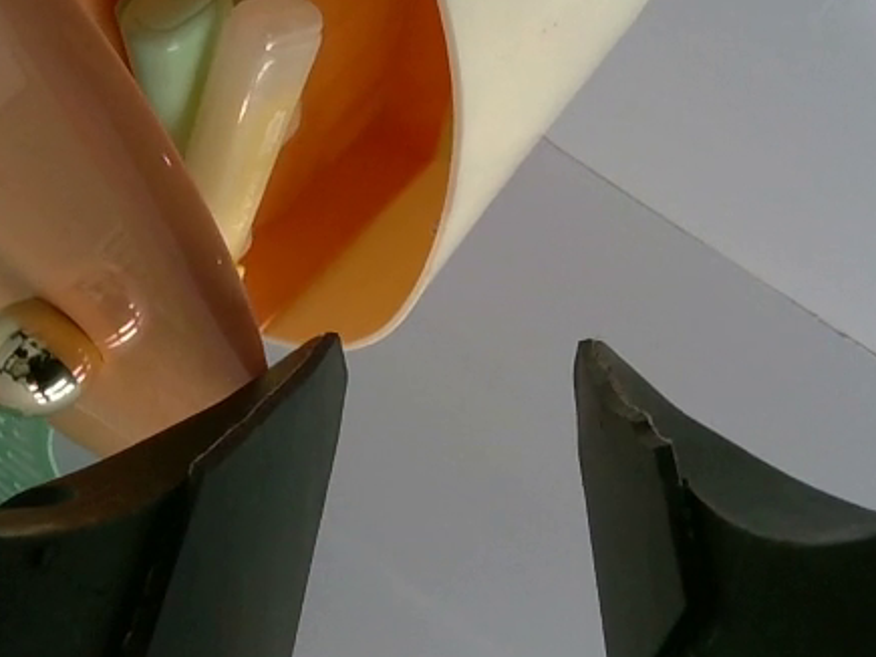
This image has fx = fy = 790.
Are the gripper fingertips closer than 0.037 metres to the green highlighter located at (x=174, y=15)?
[A] Yes
[B] No
B
